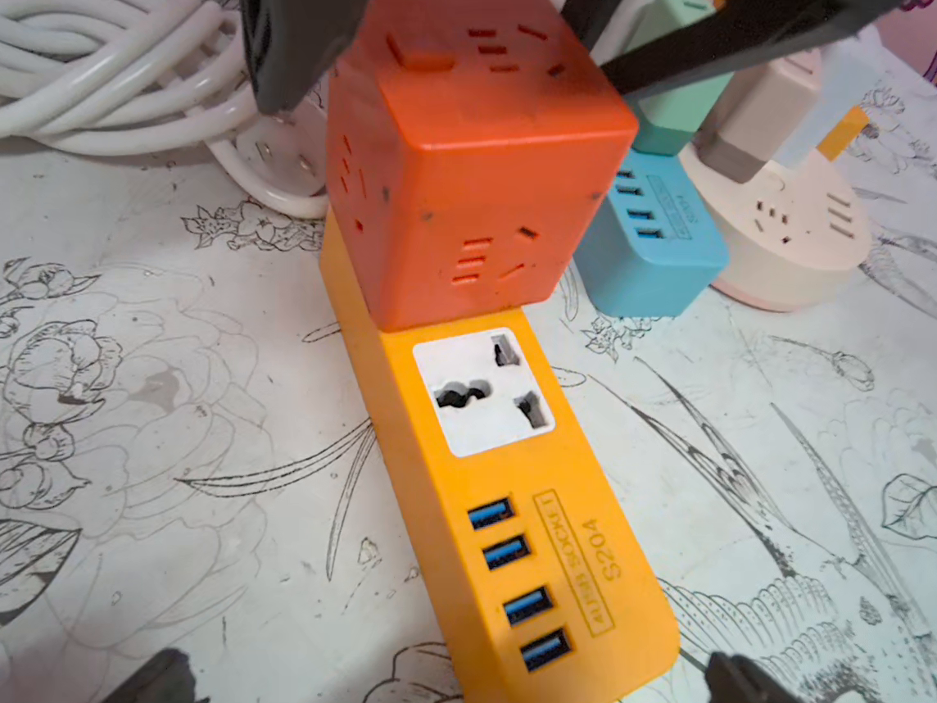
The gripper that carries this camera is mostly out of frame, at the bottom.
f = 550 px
Relative to the gripper, how far over to the left or right is the socket @ (549, 604), in m? Positive means right.

+0.022

lateral offset of the plug @ (654, 249) from the gripper fingers, in m? Positive means right.

+0.074

How much farther forward along the gripper's axis is the socket @ (549, 604) than the fingertips, in m?

0.033

State the up/down offset of the plug @ (654, 249) from the gripper's pointing line in the gripper's own frame. [m] Positive means up.

+0.033

Report the distance the plug @ (654, 249) lies ahead of the fingertips along the gripper's heading. [m]

0.140

